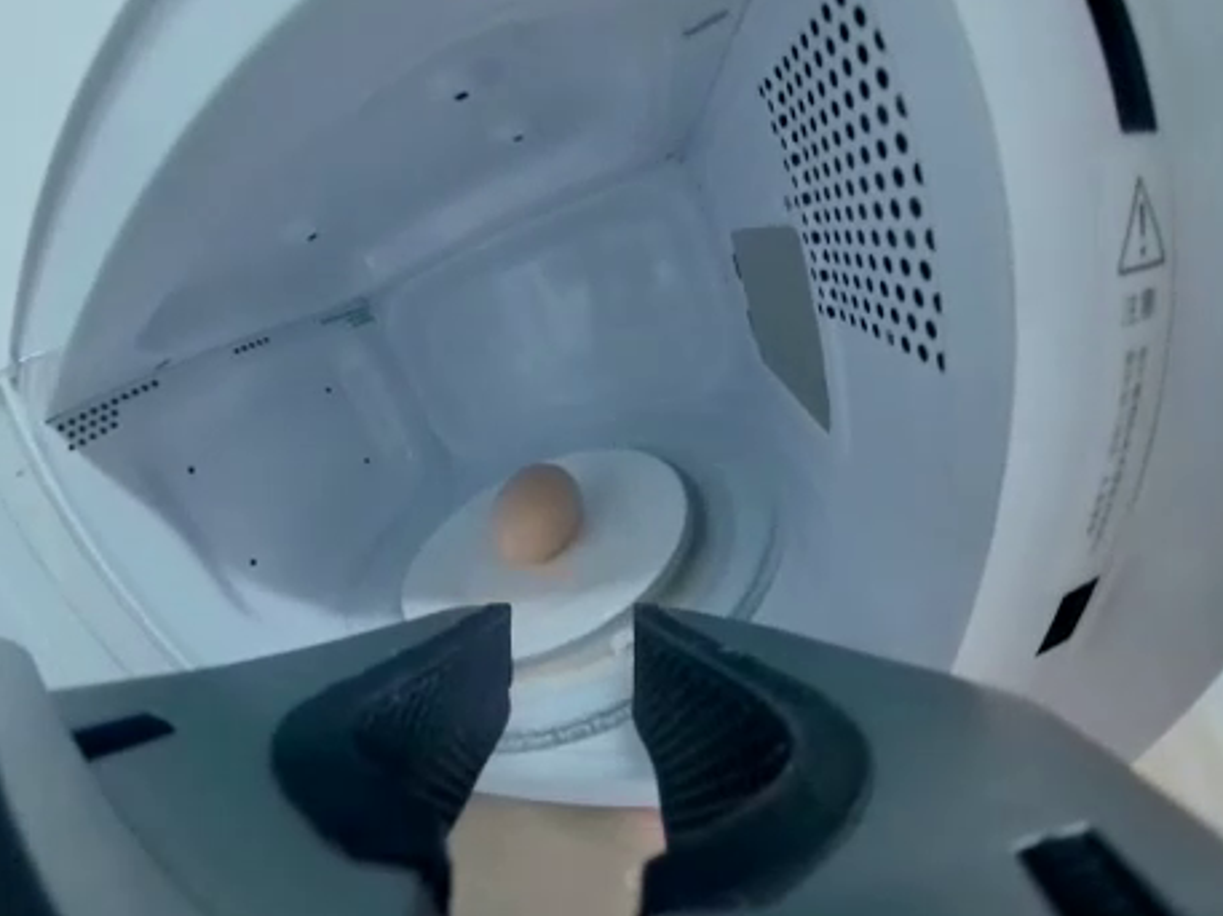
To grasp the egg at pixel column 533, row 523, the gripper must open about 4.0 centimeters.
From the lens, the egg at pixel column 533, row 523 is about 17.4 centimeters away.
